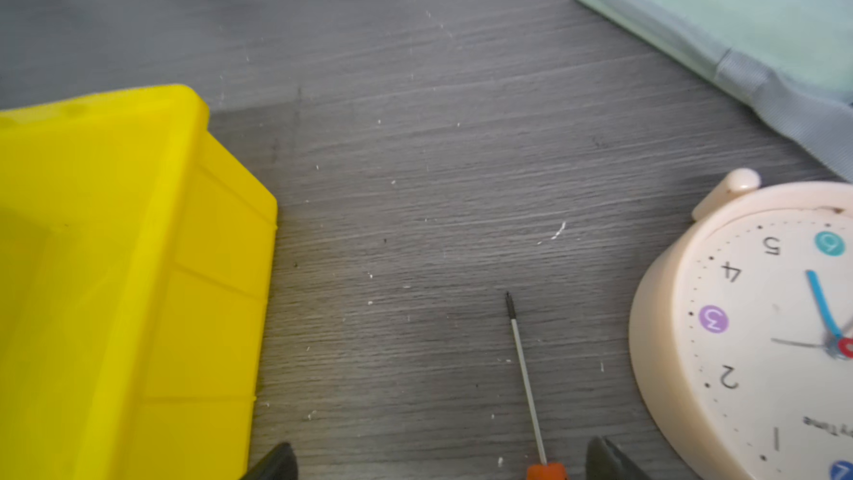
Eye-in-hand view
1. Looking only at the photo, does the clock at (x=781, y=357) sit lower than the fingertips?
No.
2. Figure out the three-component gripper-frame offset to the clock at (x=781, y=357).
Looks like 0.125m to the right, 0.005m up and 0.030m forward.
